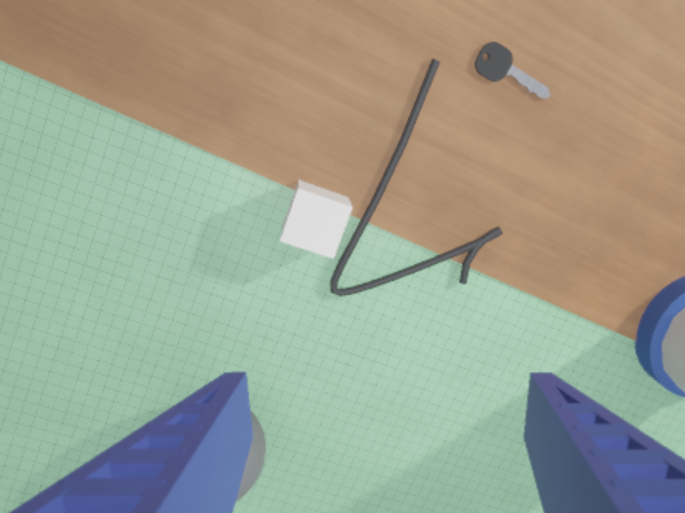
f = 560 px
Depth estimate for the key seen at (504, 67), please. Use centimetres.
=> It's about 32.1 centimetres away.
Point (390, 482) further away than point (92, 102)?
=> yes
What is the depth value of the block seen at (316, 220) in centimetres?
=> Looks like 31.0 centimetres.
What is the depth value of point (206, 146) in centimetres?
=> It's 32.5 centimetres away.
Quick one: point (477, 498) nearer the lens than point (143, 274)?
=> no
